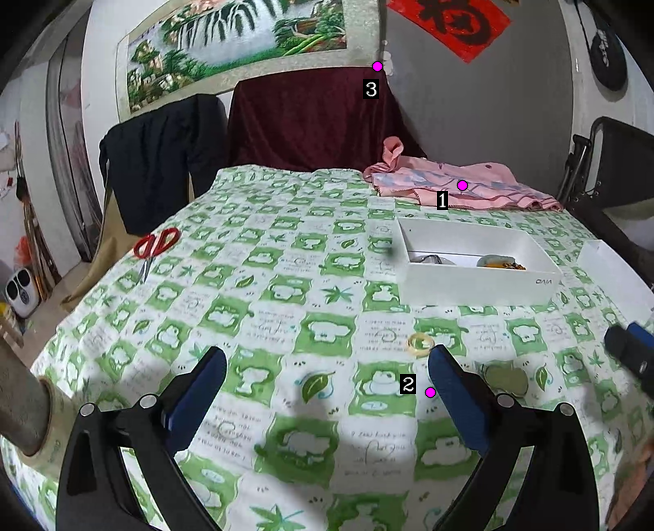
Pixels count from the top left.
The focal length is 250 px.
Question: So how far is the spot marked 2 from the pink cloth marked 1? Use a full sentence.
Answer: The direct distance between the spot marked 2 and the pink cloth marked 1 works out to 18.5 inches.

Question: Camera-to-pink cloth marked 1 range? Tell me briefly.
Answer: The depth of the pink cloth marked 1 is 18.2 inches.

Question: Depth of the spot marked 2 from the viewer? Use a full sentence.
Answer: The range from the camera to the spot marked 2 is 5.9 inches.

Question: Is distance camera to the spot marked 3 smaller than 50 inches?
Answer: yes

